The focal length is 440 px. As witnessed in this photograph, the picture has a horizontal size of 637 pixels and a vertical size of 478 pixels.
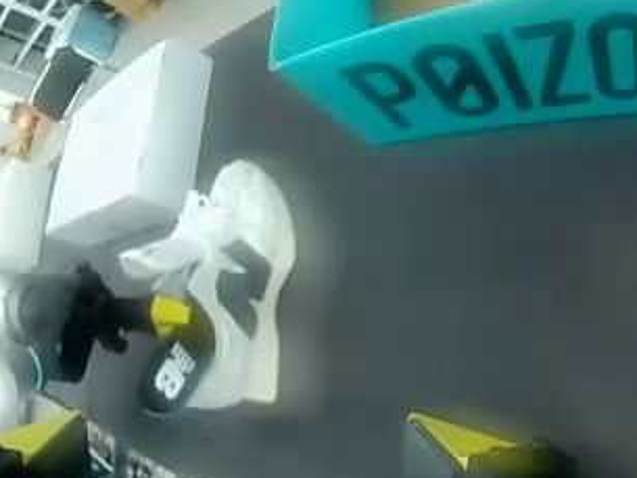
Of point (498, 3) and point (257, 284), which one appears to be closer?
point (498, 3)

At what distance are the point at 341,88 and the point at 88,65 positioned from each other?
1593mm

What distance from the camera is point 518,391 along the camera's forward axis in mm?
314

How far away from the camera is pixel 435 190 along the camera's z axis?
407mm

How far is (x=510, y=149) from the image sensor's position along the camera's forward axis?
0.368 meters

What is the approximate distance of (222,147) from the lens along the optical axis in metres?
0.625

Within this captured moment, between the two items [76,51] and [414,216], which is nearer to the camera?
[414,216]

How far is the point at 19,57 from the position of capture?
11.881 ft

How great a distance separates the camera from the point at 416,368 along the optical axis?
0.373 metres

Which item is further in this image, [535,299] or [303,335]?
[303,335]

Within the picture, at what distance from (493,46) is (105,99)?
70.8 cm

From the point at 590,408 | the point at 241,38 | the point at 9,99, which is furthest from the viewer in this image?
the point at 9,99

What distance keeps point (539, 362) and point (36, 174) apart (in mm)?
1324

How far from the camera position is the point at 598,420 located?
267 mm

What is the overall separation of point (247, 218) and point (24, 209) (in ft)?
3.170

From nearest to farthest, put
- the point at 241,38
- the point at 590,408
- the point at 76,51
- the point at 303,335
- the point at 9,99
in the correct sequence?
the point at 590,408 < the point at 303,335 < the point at 241,38 < the point at 76,51 < the point at 9,99

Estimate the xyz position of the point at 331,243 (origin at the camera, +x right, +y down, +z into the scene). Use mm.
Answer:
(13, 4, 465)

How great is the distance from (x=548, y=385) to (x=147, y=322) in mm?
380

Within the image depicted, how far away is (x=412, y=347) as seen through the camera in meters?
0.381

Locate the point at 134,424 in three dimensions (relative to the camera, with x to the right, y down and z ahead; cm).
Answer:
(-28.0, 29.1, 60.0)

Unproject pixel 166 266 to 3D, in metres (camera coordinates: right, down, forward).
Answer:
(-0.151, 0.027, 0.419)

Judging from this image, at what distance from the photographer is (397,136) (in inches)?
16.98

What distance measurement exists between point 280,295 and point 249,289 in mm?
48
